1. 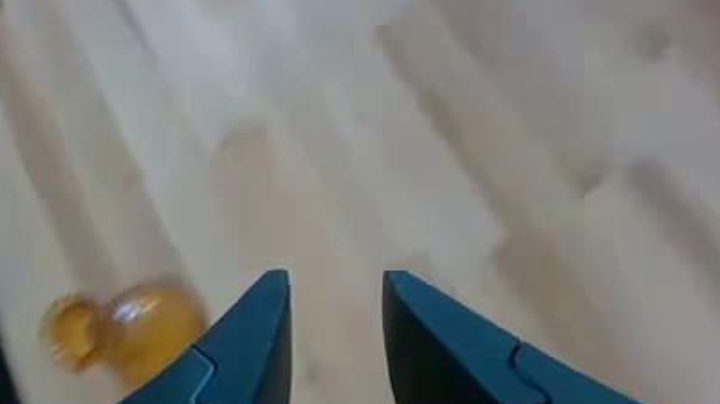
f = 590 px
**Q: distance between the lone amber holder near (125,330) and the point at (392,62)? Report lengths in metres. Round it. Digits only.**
0.23

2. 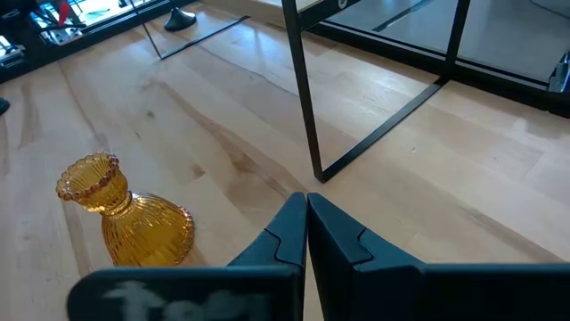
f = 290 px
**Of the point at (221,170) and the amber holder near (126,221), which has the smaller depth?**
amber holder near (126,221)

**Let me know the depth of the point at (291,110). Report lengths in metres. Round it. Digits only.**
0.34

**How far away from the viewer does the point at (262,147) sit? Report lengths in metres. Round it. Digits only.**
0.31

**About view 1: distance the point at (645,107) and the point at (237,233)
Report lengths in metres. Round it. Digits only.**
0.25

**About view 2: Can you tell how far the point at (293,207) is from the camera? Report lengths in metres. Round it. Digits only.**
0.09

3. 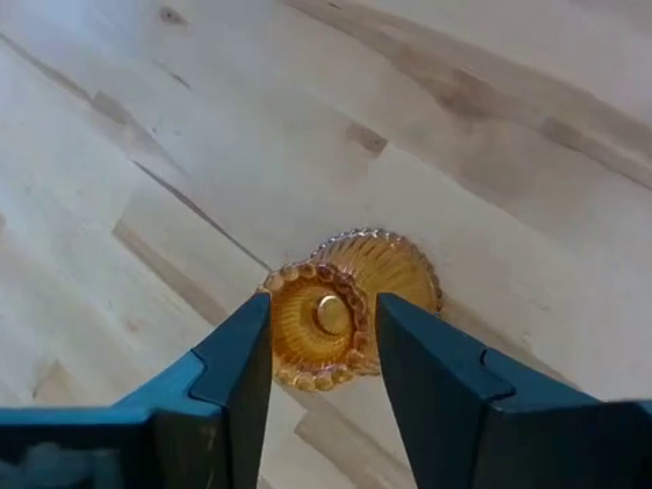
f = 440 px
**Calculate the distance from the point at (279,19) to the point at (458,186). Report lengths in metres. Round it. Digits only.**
0.13

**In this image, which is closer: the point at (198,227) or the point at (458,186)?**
point at (458,186)

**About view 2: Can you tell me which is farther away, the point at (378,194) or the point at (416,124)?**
point at (416,124)

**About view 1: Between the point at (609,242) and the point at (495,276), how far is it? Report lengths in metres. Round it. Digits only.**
0.06

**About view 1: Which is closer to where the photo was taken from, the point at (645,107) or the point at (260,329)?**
point at (260,329)

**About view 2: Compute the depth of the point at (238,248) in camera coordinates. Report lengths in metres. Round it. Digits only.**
0.23

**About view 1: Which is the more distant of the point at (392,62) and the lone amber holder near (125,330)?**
point at (392,62)

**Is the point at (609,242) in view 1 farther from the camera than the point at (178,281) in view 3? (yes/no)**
yes

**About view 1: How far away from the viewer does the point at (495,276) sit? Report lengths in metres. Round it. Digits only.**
0.34

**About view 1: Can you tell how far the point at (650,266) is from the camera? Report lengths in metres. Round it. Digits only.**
0.33

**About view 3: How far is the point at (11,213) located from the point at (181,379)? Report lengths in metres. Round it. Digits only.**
0.30

